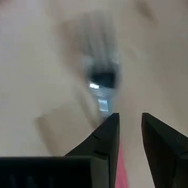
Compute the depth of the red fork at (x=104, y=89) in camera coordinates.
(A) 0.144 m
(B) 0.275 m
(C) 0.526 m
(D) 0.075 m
(A)
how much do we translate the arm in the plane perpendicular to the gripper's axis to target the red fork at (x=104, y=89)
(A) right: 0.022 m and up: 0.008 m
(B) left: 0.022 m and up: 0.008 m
(B)
